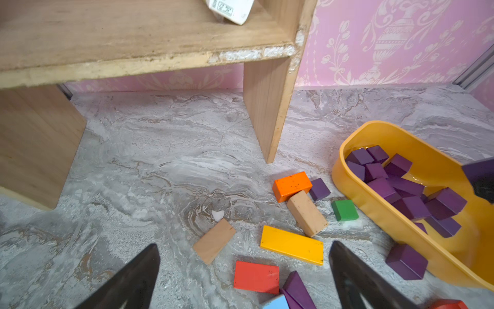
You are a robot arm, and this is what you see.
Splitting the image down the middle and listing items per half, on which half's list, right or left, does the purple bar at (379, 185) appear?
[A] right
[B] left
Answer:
[A] right
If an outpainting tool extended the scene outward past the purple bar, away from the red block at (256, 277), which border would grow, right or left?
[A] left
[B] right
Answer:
[B] right
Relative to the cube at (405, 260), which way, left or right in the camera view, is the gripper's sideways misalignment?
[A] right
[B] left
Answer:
[B] left
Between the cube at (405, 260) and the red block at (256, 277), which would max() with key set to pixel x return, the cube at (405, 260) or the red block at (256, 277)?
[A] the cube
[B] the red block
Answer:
[A] the cube
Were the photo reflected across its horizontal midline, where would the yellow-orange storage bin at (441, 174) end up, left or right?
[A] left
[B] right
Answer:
[B] right
